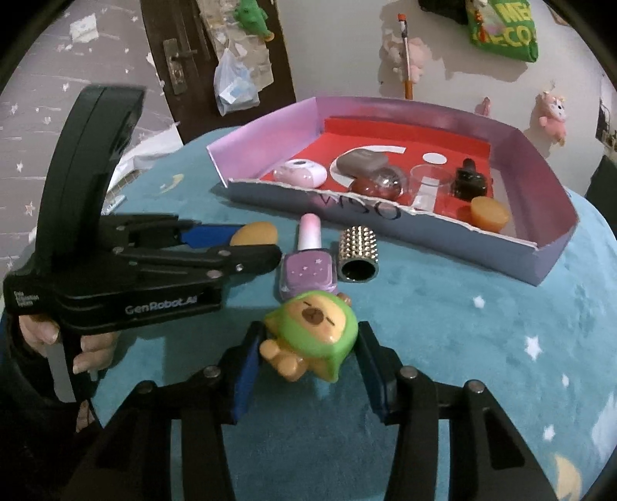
Input: What does the figurine at (313, 329) measure across?
Output: ~0.041 m
Input: Please check if the studded silver cylinder at (365, 268)'s width goes beyond 0.04 m.
Output: No
Input: From end to end, how long is the studded silver cylinder at (365, 268)?
Output: ~0.037 m
Input: What's the camera's distance to the purple nail polish bottle at (309, 268)?
Output: ~0.143 m
Input: Range to the figurine at (313, 329)?
Output: ~0.100 m
